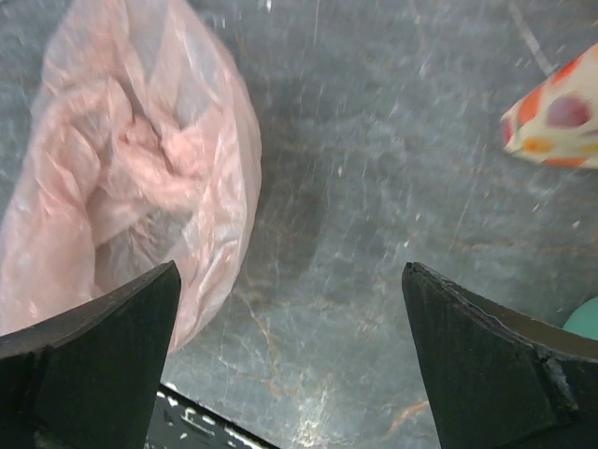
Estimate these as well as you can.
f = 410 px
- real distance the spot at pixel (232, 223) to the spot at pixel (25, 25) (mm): 294
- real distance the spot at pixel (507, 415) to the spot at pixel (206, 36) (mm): 236
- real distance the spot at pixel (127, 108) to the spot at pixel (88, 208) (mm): 88
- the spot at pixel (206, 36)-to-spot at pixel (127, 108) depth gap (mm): 83
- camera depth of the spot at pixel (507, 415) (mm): 77
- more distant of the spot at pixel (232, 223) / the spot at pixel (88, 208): spot at pixel (88, 208)
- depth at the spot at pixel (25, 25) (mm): 364
